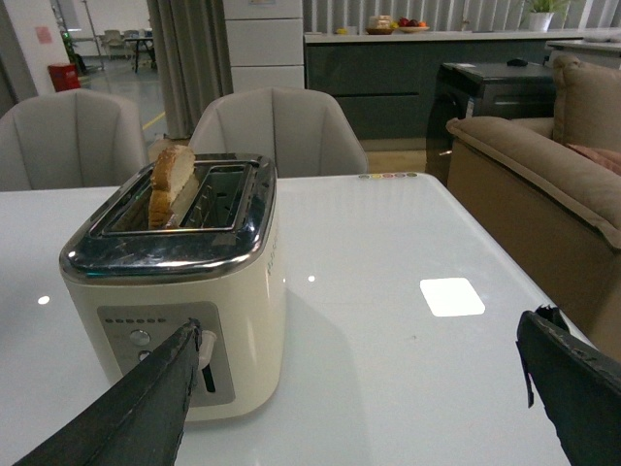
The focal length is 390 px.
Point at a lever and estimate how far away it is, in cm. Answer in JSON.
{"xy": [206, 362], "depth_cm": 25.5}
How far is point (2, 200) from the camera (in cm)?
81.0
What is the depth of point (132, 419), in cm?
6.9
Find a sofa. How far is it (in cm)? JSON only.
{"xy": [524, 175], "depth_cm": 124.4}
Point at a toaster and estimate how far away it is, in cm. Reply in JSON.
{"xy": [179, 282], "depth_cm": 25.4}
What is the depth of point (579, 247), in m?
1.004
